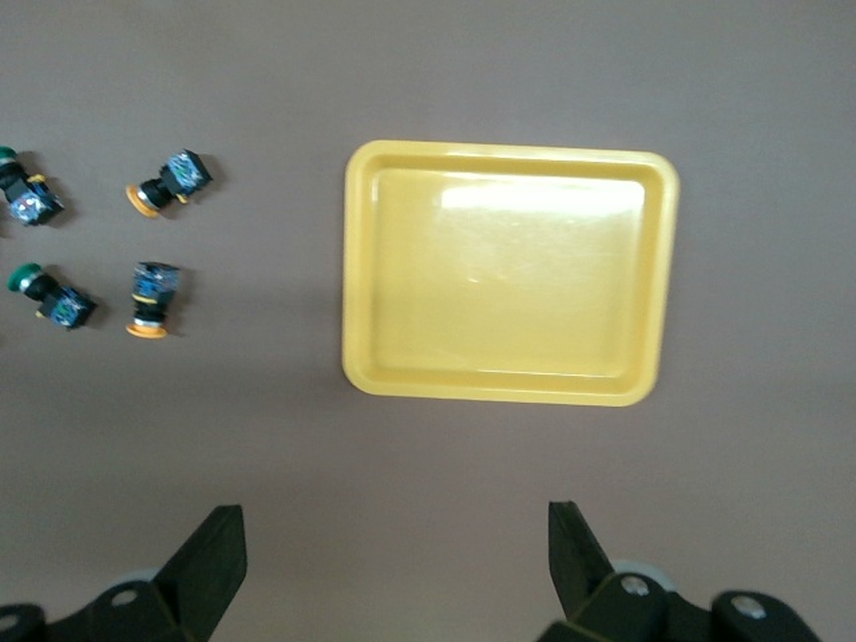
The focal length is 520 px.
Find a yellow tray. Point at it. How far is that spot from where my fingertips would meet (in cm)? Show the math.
Where the fingertips would meet: at (397, 511), depth ≈ 16.4 cm
Yellow tray: at (508, 274), depth ≈ 55.9 cm
Forward = object depth − fingertip depth = 55.9 − 16.4 = 39.5 cm
Right of the fingertips ≈ 9.5 cm
Down from the fingertips ≈ -11.2 cm
Total distance = √(forward² + right² + down²) = √(39.5² + 9.5² + (-11.2)²) = 42.1 cm
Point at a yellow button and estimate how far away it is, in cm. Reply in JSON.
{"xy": [167, 181], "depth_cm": 52.7}
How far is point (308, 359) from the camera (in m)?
0.58
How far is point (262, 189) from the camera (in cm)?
55.4
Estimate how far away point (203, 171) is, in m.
0.54
